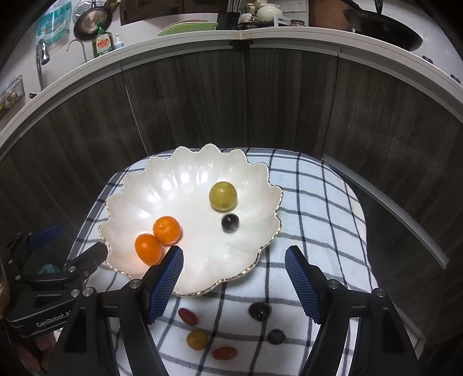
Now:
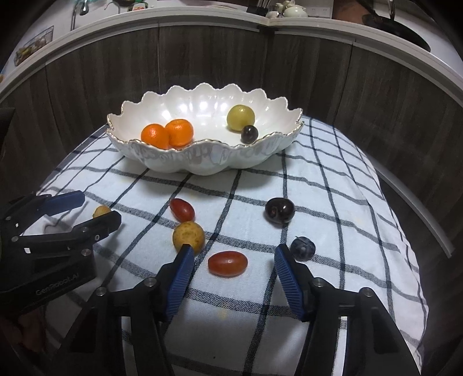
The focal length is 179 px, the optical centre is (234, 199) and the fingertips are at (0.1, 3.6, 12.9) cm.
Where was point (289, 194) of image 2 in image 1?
[270, 286]
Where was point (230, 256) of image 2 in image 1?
[225, 349]
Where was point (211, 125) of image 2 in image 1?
[196, 203]
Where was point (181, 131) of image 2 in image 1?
[169, 235]
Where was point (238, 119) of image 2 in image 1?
[219, 202]
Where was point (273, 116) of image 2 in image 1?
[254, 189]
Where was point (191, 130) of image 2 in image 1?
[178, 229]
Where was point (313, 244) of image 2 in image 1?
[283, 335]
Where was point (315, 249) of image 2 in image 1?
[285, 337]
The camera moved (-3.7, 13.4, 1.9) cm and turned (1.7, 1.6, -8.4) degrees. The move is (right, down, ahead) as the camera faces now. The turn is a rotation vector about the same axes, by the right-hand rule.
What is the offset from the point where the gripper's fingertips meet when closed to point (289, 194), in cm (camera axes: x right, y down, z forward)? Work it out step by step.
Match in image 1: (270, 286)
Lens distortion: too large to triangulate
Depth ≈ 19.5 cm
Right of the camera ≈ 6.2 cm
Down from the camera ≈ -0.6 cm
From the fingertips = (right, down, depth) − fingertips = (6.2, -0.6, 19.5) − (0.1, 3.6, 12.9) = (6.1, -4.2, 6.6) cm
Would closing now pinch that exact spot? no
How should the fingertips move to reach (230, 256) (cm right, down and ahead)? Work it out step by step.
Match in image 1: (225, 349)
Lens distortion: too large to triangulate
Depth ≈ 12.5 cm
Right of the camera = (x − centre x) × depth ÷ focal length = (230 − 234) × 12.5 ÷ 179 = -0.3 cm
Down from the camera = (y − centre y) × depth ÷ focal length = (256 − 199) × 12.5 ÷ 179 = 4.0 cm
From the fingertips = (right, down, depth) − fingertips = (-0.3, 4.0, 12.5) − (0.1, 3.6, 12.9) = (-0.4, 0.4, -0.4) cm
Would closing now pinch that exact spot? yes
